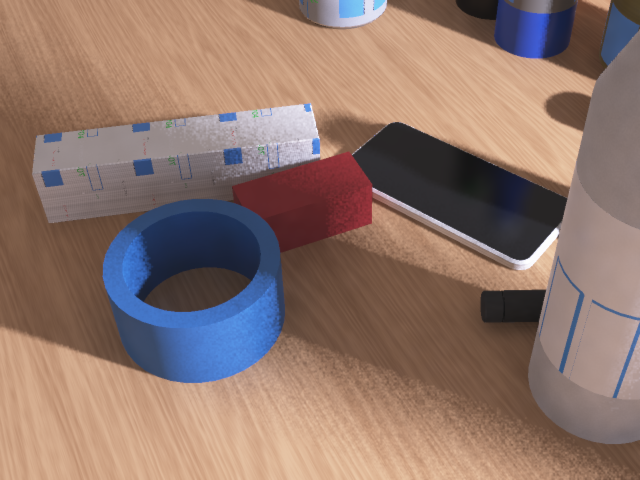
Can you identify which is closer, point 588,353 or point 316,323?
point 588,353

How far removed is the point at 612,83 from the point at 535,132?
0.964 ft

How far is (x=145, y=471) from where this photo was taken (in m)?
0.45

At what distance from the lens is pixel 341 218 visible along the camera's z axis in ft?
1.83

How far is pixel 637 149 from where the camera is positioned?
0.33 metres

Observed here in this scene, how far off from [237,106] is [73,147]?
0.14 m

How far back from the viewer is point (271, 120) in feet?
1.91

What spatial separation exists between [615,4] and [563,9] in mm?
41

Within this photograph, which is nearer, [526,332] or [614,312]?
[614,312]

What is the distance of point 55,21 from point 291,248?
343 mm

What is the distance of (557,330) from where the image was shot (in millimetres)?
428

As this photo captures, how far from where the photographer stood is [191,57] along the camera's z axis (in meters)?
0.71

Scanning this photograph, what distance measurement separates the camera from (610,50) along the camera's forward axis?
26.02 inches

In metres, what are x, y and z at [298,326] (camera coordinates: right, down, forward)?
(-0.012, 0.050, 0.516)

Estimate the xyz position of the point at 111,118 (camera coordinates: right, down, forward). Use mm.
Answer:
(-154, -90, 659)

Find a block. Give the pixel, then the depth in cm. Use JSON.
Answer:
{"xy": [310, 200], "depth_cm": 54.2}

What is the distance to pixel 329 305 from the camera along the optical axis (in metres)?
0.53

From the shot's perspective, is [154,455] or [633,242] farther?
[154,455]
